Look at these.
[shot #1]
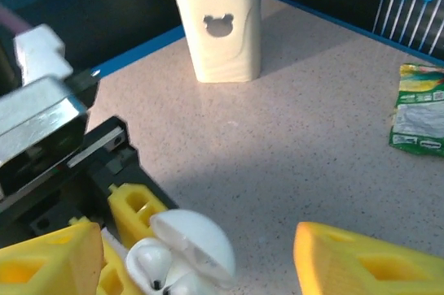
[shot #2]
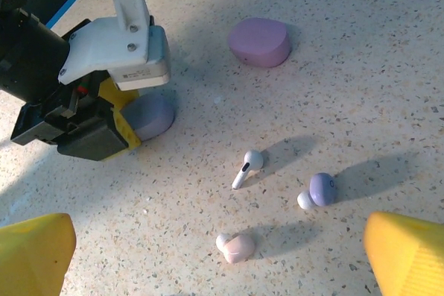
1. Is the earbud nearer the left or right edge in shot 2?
right
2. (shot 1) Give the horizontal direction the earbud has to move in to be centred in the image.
right
